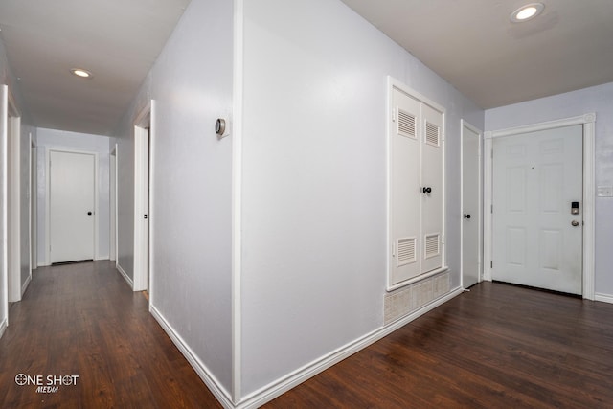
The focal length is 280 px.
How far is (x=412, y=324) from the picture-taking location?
2561mm

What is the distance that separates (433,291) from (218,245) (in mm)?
2349

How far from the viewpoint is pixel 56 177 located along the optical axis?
5188 millimetres

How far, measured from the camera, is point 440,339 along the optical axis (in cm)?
227

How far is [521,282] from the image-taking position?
12.5 ft

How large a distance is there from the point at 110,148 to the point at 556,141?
23.3 ft

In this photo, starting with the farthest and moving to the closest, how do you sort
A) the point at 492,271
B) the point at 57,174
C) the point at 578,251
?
1. the point at 57,174
2. the point at 492,271
3. the point at 578,251

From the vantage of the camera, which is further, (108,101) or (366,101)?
(108,101)

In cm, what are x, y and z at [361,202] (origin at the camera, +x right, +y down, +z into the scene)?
(41, -1, 213)

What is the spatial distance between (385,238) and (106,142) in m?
5.85

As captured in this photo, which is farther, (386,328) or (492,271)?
(492,271)

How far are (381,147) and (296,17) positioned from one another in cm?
111

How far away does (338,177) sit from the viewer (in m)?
1.95

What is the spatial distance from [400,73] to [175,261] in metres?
2.46

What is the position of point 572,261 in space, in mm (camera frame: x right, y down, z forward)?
(3232, 699, 3463)

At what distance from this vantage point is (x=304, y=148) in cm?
174

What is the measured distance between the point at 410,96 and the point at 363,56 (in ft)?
2.34

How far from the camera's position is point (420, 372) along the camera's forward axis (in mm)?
1834

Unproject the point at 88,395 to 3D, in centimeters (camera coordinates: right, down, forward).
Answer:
(-121, 106, 159)

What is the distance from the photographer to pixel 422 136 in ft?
9.12

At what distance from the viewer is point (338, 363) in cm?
192

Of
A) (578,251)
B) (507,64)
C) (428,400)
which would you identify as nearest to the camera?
(428,400)

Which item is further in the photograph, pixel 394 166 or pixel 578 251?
pixel 578 251
